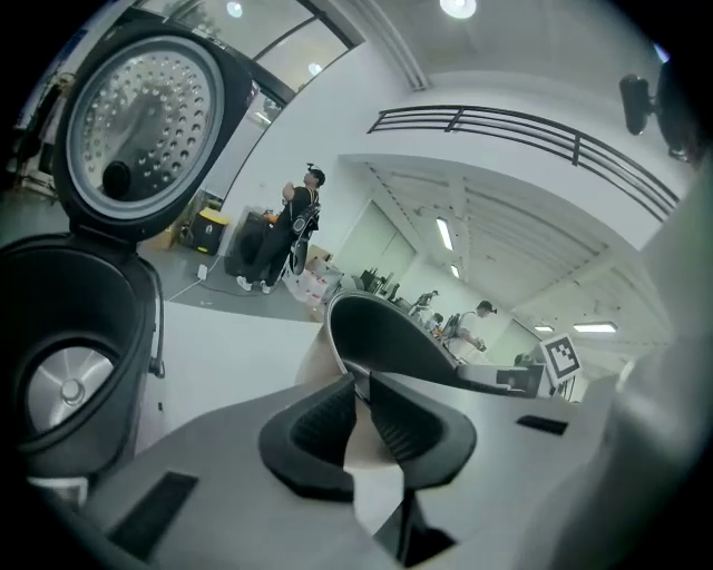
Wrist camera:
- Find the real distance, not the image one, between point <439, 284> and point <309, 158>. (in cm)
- About 485.8 cm.
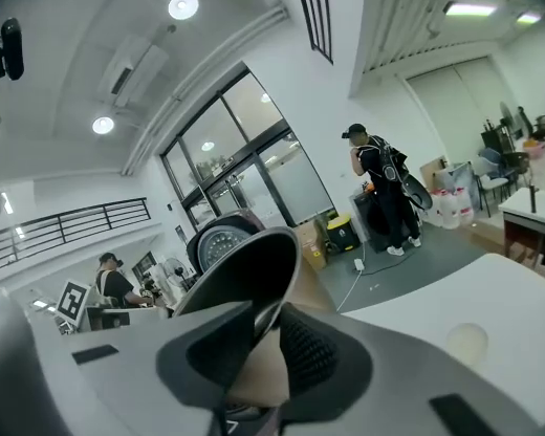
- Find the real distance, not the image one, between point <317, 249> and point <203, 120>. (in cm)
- About 412.7 cm.
